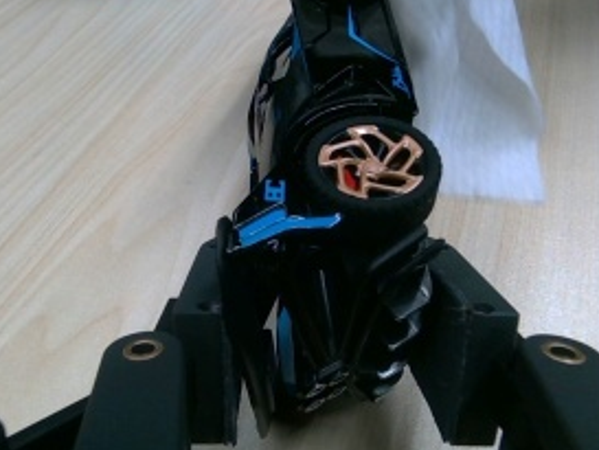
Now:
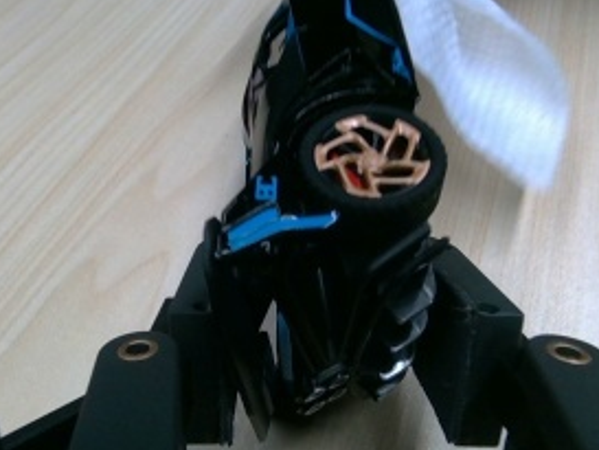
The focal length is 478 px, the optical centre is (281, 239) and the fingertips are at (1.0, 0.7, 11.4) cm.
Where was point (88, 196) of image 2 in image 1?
[44, 246]
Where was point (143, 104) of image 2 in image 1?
[106, 148]
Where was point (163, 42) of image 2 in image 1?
[129, 83]
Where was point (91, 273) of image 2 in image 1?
[41, 330]
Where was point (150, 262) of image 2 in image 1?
[102, 319]
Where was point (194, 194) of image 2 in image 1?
[153, 244]
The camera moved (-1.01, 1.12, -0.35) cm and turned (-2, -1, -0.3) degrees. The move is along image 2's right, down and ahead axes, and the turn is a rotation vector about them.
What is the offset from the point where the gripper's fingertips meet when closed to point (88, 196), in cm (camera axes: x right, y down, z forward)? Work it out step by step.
In image 1: (44, 246)
Lens distortion: small
Without the rotation = (44, 246) rotated by (2, 1, 0.3) degrees = (54, 228)
Shift in x = 54 − 88 = -34 px
Pixels from centre = 54 − 281 = -227 px
Depth = (focal length × move right − pixels from centre × move ahead) / shift = (478 × (-1.01) − (-227) × (-0.35)) / (-34) = (-482.78 − 79.45) / (-34) = -562.23 / (-34) = 16.5 cm
Right of the camera = (x − centre x) × depth / focal length = (88 − 281) × 16.5 / 478 = -6.7 cm
Down from the camera = (y − centre y) × depth / focal length = (196 − 239) × 16.5 / 478 = -1.5 cm
Offset = (right, down, depth) − fingertips = (-6.7, -1.5, 16.5) − (1.0, 0.7, 11.4) = (-7.7, -2.2, 5.1) cm
Between the fingers? no
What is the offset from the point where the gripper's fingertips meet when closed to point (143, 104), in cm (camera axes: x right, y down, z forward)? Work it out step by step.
In image 1: (106, 148)
Lens distortion: small
Without the rotation = (106, 148) rotated by (2, 1, 0.3) degrees = (115, 130)
Shift in x = 115 − 143 = -28 px
Pixels from centre = 115 − 281 = -166 px
Depth = (focal length × move right − pixels from centre × move ahead) / shift = (478 × (-1.01) − (-166) × (-0.35)) / (-28) = (-482.78 − 58.1) / (-28) = -540.88 / (-28) = 19.3 cm
Right of the camera = (x − centre x) × depth / focal length = (143 − 281) × 19.3 / 478 = -5.6 cm
Down from the camera = (y − centre y) × depth / focal length = (104 − 239) × 19.3 / 478 = -5.5 cm
Offset = (right, down, depth) − fingertips = (-5.6, -5.5, 19.3) − (1.0, 0.7, 11.4) = (-6.6, -6.2, 7.9) cm
Between the fingers? no
